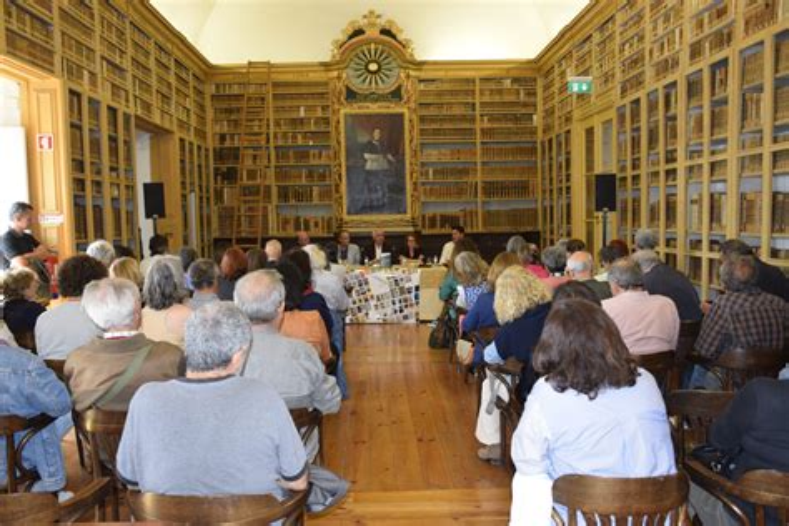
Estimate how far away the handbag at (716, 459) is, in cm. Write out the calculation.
Endpoints: (692, 449), (736, 468)
Actual span ≈ 16.3 cm
Span in pixels = √((736 - 692)² + (468 - 449)²) = 48 px
Focal length ≈ 710 px
Distance from the camera = focal length · actual span / span in pixels = 710 · 16.3 / 48 = 241.1 cm
